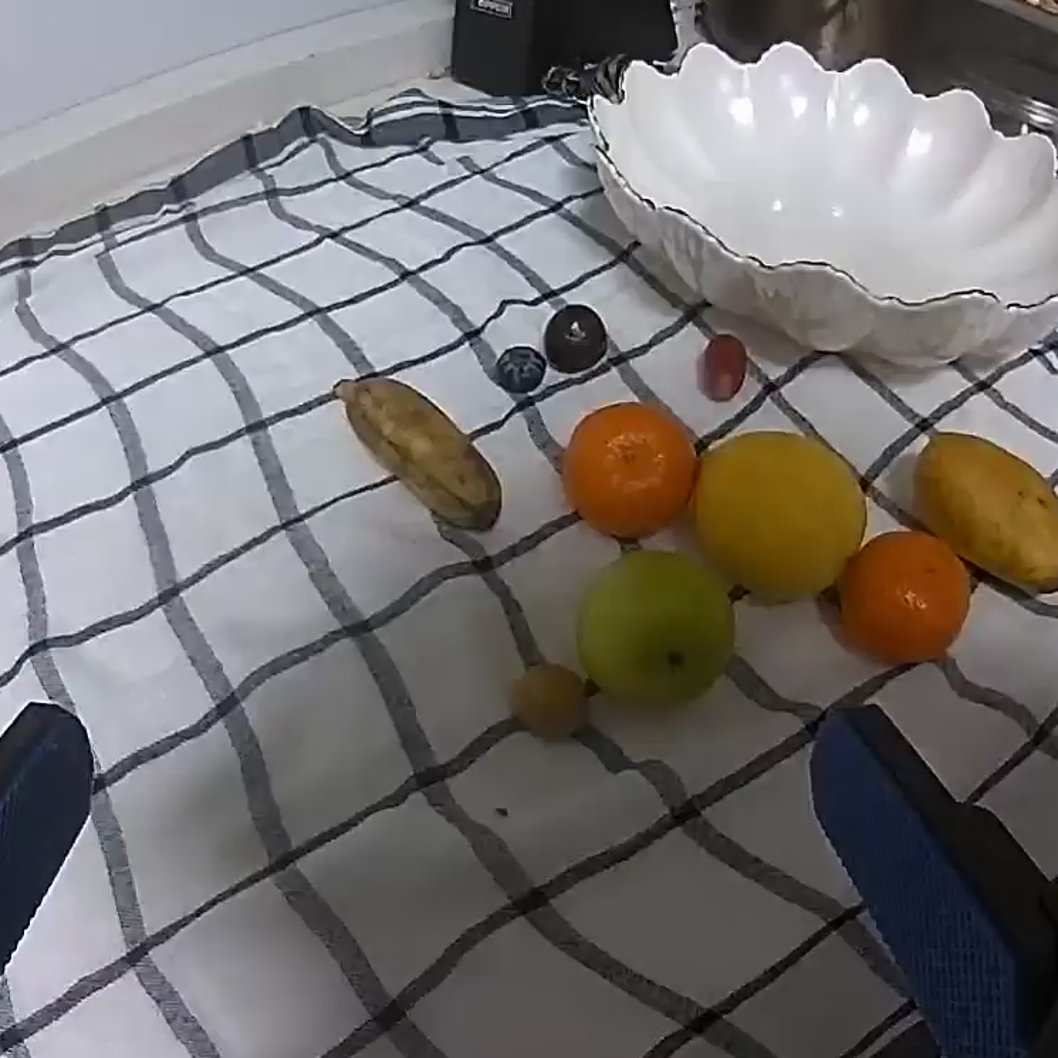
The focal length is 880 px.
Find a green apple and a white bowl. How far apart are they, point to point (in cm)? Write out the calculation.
Green apple: at (655, 628), depth ≈ 24.8 cm
White bowl: at (852, 212), depth ≈ 47.3 cm
Gap across the image ≈ 27.0 cm
Depth gap = 47.3 - 24.8 = 22.5 cm
Distance = sqrt(gap across the image^2 + depth gap^2) = sqrt(27.0^2 + 22.5^2) = 35.1 cm
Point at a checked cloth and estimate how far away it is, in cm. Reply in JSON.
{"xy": [371, 974], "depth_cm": 21.4}
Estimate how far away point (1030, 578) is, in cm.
26.9
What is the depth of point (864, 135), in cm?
48.7
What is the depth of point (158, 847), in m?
0.24
